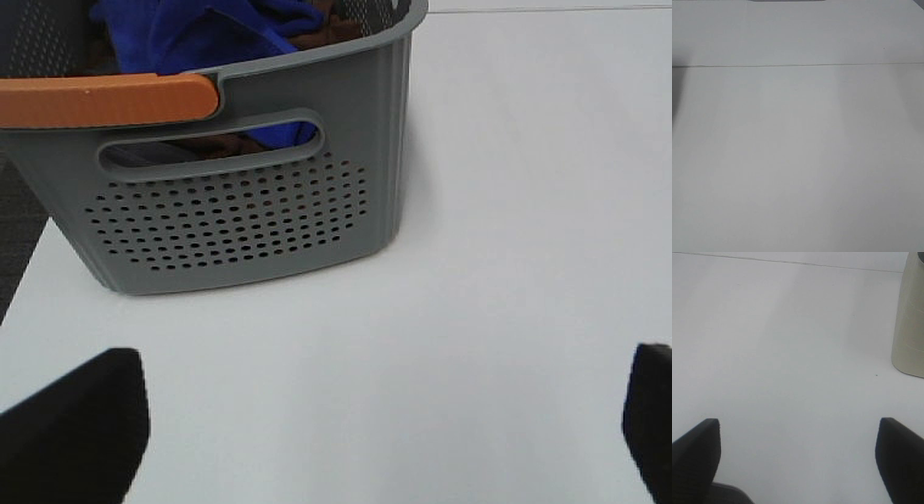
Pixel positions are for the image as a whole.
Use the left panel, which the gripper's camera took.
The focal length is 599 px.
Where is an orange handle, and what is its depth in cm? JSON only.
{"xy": [109, 98], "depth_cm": 28.8}
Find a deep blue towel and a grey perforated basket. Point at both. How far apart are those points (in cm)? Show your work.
Deep blue towel: at (195, 15), depth ≈ 47.6 cm
Grey perforated basket: at (244, 210), depth ≈ 37.5 cm
Offset in the image plane ≈ 16.8 cm
Depth offset = 47.6 - 37.5 = 10.1 cm
Straight-line distance = sqrt(offset in the image plane^2 + depth offset^2) = sqrt(16.8^2 + 10.1^2) = 19.6 cm
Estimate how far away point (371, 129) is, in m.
0.356
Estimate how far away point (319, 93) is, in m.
0.321
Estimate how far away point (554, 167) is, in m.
0.528
